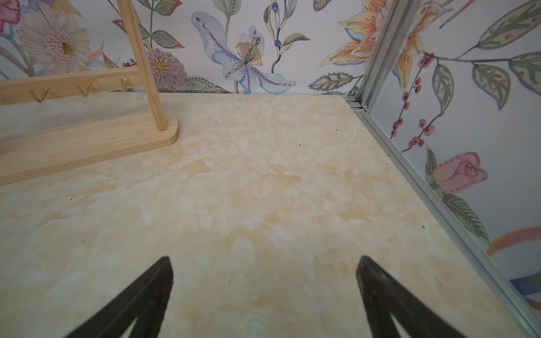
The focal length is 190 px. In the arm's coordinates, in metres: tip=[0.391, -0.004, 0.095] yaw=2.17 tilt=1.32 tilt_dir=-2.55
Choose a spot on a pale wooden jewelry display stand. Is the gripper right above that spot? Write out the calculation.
Pale wooden jewelry display stand: at (53, 150)
Going straight down, the gripper lands at: (259, 316)
Gap right in the image: about -0.276 m
Gap up in the image: about 0.153 m
Image right, in the arm's axes = (cos(yaw), sin(yaw)) = (cos(2.17), sin(2.17)) = (-0.564, 0.826)
Image up, in the arm's axes = (-sin(yaw), cos(yaw)) = (-0.826, -0.564)
Move = gap right * image right + gap up * image up = -0.276 * (-0.564, 0.826) + 0.153 * (-0.826, -0.564) = (0.029, -0.314) m
Target = tip + move = (0.391, -0.004) + (0.029, -0.314) = (0.420, -0.318) m
Length of the move = sqrt(0.029^2 + (-0.314)^2) = 0.315 m
Lined up (within 0.02 m)? 0.315 >= 0.02, so no
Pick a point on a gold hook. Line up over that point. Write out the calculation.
Gold hook: at (46, 89)
Going straight down, the gripper lands at: (259, 316)
Gap right in the image: about -0.251 m
Gap up in the image: about 0.169 m
Image right, in the arm's axes = (cos(yaw), sin(yaw)) = (cos(2.17), sin(2.17)) = (-0.564, 0.826)
Image up, in the arm's axes = (-sin(yaw), cos(yaw)) = (-0.826, -0.564)
Move = gap right * image right + gap up * image up = -0.251 * (-0.564, 0.826) + 0.169 * (-0.826, -0.564) = (0.002, -0.303) m
Target = tip + move = (0.391, -0.004) + (0.002, -0.303) = (0.393, -0.307) m
Length of the move = sqrt(0.002^2 + (-0.303)^2) = 0.303 m
Lined up before moving (within 0.02 m)? 0.303 >= 0.02, so no
